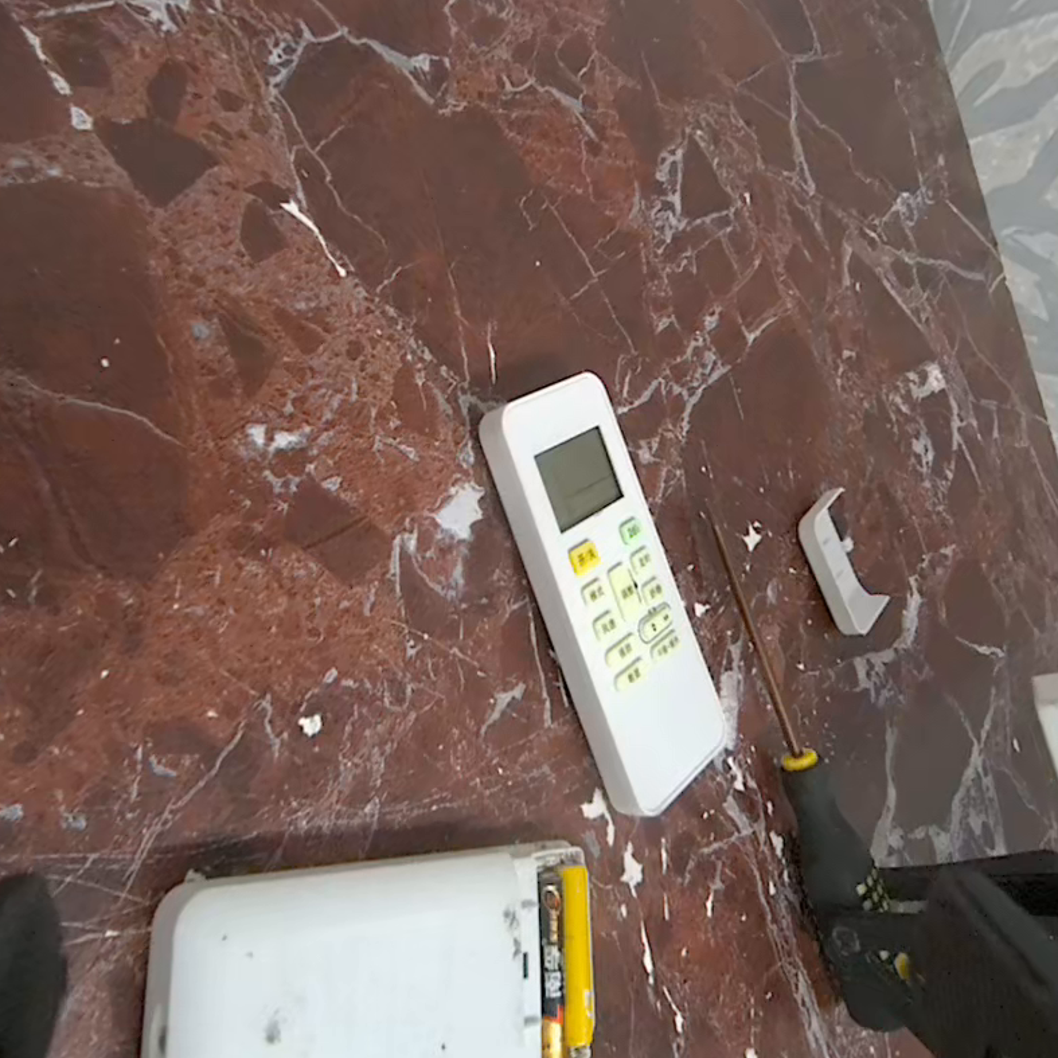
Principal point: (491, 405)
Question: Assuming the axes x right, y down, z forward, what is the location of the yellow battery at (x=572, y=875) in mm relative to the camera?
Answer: (24, 127, 264)

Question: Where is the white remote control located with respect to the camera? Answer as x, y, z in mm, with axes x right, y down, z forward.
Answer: (30, 34, 296)

